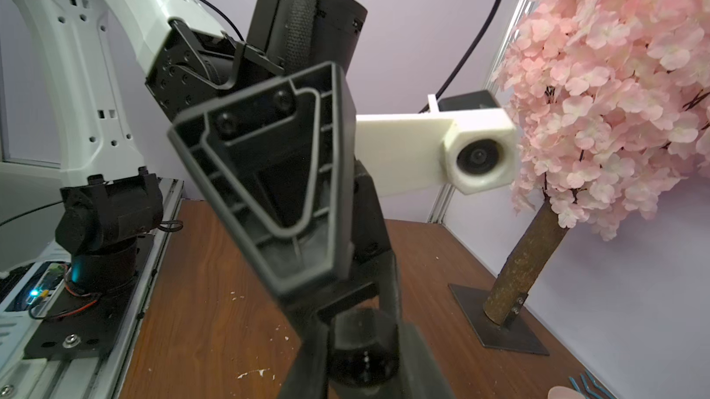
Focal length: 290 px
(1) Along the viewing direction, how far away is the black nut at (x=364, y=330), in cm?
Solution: Approximately 8.4 cm.
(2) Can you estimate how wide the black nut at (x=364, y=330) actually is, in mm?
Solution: Approximately 19 mm.
